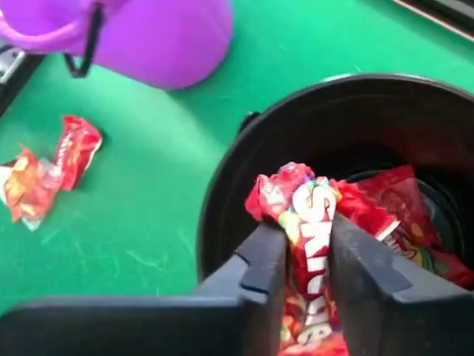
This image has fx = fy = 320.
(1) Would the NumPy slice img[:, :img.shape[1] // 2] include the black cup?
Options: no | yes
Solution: no
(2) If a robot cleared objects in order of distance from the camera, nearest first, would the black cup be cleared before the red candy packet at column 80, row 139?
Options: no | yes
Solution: yes
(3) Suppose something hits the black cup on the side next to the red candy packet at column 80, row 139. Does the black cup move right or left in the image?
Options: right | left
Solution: right
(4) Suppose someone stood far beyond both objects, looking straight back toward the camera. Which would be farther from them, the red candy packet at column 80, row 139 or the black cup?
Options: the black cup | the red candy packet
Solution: the black cup
